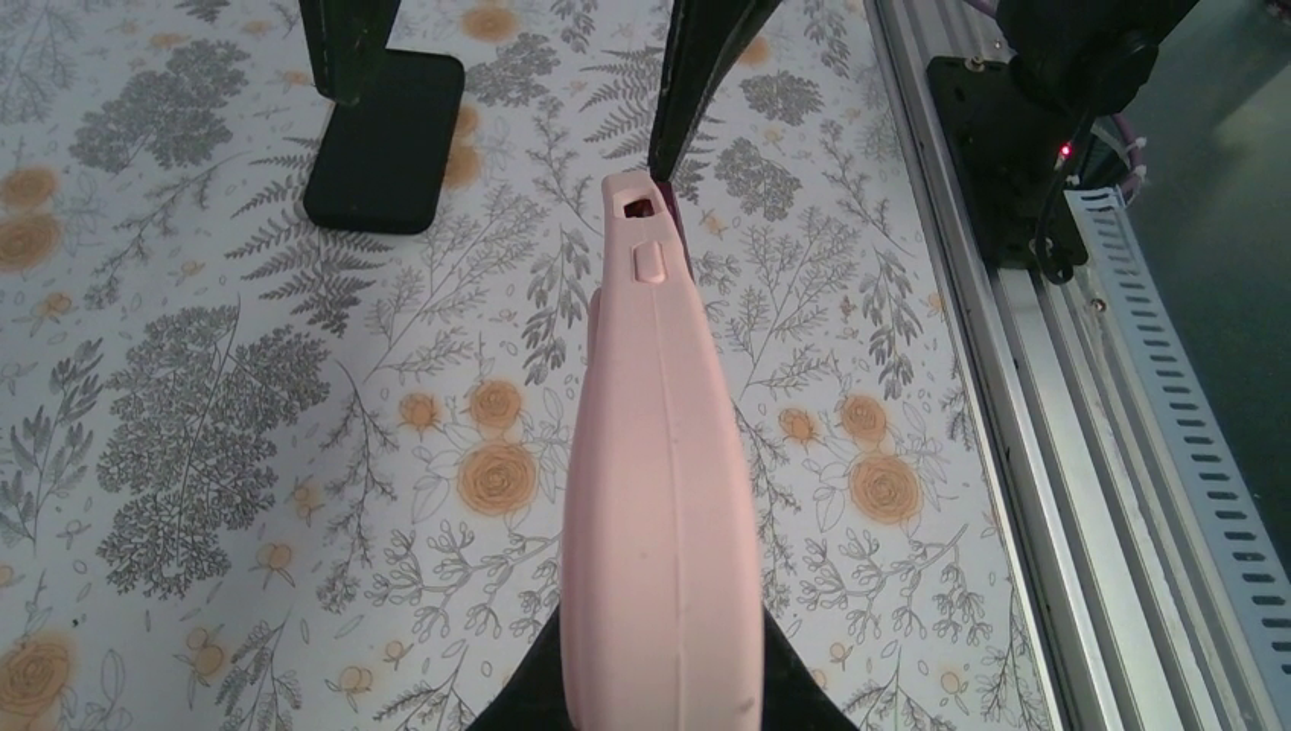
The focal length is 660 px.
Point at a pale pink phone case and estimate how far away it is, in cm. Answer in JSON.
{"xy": [661, 570], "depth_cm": 5.6}
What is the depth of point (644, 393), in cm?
6.6
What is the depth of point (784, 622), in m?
0.31
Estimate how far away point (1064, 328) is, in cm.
41.3
